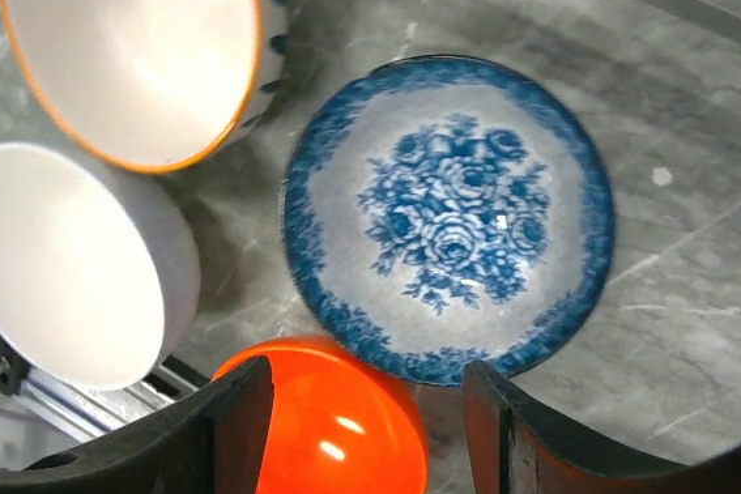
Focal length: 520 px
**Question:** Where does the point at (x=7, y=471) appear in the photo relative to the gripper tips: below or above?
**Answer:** Below.

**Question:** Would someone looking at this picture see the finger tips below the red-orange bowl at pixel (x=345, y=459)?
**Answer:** No.

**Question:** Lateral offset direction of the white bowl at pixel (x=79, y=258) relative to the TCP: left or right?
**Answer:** Left.

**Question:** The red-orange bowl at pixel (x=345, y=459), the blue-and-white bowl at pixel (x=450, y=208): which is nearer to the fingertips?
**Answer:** The blue-and-white bowl.

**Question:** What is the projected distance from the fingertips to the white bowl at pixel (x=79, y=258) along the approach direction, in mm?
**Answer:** 96 mm.

